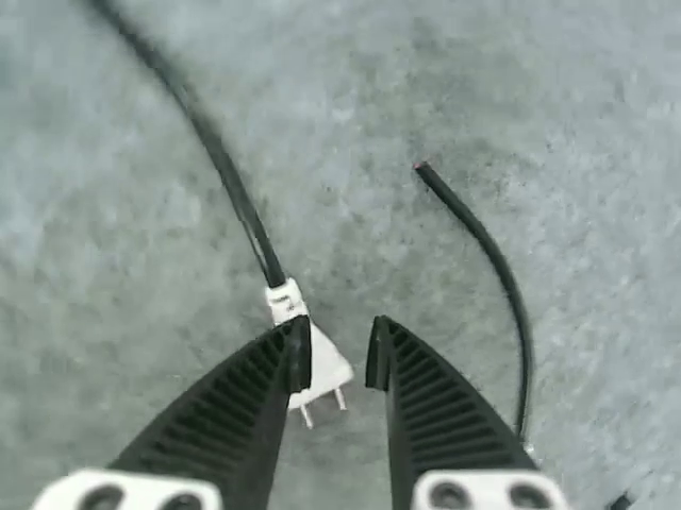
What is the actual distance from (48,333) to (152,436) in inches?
2.58

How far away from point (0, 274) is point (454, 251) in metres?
0.14

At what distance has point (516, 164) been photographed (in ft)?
0.60

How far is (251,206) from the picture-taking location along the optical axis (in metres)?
0.14

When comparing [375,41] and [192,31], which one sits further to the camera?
[375,41]

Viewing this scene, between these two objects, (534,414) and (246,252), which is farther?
(534,414)

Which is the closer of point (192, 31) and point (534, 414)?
point (192, 31)

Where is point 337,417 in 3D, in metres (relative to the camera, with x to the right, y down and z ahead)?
(-0.005, 0.057, 0.171)

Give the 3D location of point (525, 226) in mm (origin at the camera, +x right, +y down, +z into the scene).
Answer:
(68, -11, 190)

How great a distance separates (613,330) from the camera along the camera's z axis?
0.22m

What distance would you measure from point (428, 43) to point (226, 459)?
139 mm

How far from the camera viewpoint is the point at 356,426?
0.17m

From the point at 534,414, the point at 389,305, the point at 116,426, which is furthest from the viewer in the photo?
the point at 534,414

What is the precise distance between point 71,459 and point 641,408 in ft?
0.81

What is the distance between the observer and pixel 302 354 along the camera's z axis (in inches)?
4.68

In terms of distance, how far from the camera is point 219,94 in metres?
0.14

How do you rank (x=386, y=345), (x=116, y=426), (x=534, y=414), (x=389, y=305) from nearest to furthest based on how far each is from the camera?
(x=386, y=345) → (x=116, y=426) → (x=389, y=305) → (x=534, y=414)

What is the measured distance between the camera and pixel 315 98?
0.483 ft

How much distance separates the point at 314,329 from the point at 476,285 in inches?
2.64

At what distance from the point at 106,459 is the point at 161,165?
88mm

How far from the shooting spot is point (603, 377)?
0.735 ft

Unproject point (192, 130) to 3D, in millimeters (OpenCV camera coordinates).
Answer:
(-45, -35, 135)

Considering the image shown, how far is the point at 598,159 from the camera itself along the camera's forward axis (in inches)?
7.86
